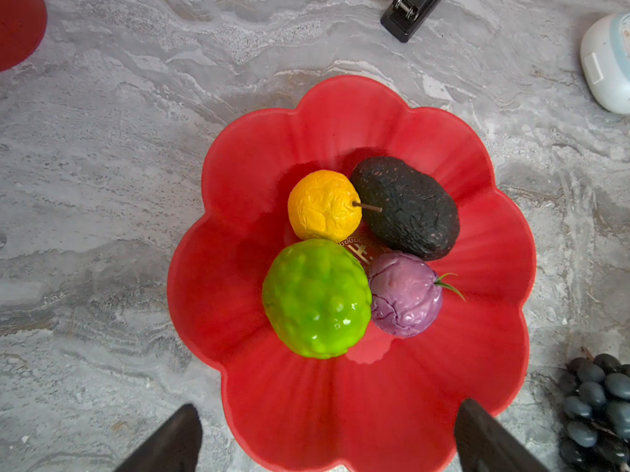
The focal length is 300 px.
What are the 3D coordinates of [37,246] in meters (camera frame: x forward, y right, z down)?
(0.208, -0.186, 0.007)

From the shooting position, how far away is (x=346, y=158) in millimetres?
245

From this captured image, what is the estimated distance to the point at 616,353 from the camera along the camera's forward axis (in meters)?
0.28

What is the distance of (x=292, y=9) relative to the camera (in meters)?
0.28

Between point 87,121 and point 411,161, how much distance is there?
0.814 ft

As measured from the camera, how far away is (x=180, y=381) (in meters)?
0.21

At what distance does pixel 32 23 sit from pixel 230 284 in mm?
224

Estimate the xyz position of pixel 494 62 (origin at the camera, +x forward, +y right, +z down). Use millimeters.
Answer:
(314, 192, -172)

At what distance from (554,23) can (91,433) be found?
569 millimetres

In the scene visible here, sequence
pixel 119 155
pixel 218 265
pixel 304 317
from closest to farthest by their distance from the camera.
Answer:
pixel 304 317 < pixel 218 265 < pixel 119 155

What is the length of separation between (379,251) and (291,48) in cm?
18.5

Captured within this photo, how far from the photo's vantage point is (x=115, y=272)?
0.700ft

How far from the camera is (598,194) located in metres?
0.31

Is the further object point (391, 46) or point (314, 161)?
point (391, 46)

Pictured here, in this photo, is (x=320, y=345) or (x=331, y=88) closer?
(x=320, y=345)

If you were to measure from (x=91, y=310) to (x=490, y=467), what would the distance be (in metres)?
0.24

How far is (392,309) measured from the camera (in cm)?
19.4

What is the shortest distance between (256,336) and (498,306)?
0.599 feet

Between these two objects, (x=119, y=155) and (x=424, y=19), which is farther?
(x=424, y=19)

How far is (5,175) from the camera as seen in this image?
8.36 inches

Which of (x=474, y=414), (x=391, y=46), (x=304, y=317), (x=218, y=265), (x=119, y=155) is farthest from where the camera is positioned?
(x=391, y=46)

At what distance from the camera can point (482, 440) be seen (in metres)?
0.07

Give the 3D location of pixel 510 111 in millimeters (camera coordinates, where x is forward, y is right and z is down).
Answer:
(307, 206, -122)
